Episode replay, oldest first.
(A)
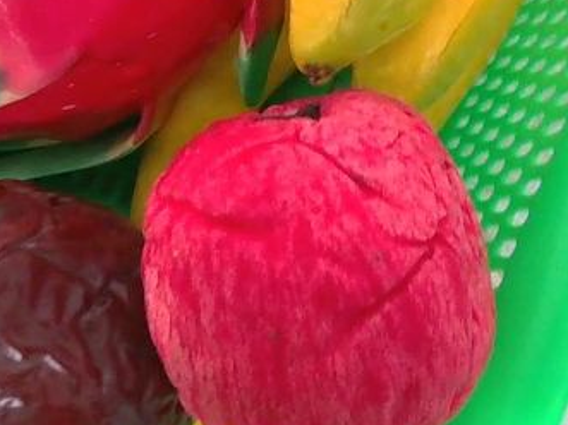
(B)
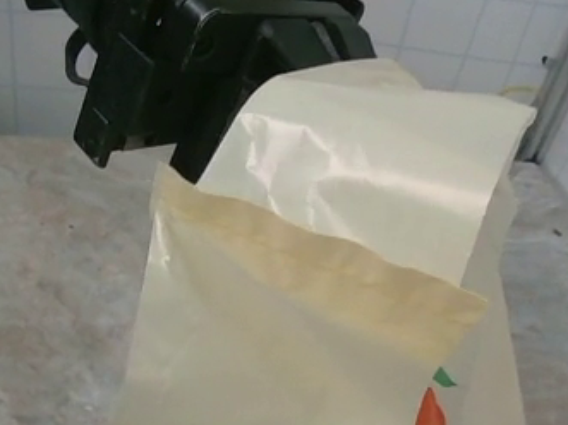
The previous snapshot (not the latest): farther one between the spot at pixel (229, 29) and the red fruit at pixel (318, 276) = The spot at pixel (229, 29)
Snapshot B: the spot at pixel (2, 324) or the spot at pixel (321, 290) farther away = The spot at pixel (2, 324)
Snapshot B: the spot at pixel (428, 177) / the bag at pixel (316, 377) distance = 4 cm
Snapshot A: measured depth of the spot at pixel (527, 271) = 13 cm
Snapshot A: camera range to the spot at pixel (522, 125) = 15 cm
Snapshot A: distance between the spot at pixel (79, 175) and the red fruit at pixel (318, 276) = 10 cm
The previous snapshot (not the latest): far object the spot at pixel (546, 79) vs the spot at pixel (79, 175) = The spot at pixel (79, 175)
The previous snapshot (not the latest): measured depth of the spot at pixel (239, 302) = 10 cm
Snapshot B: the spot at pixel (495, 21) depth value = 82 cm
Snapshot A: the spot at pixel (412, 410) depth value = 10 cm
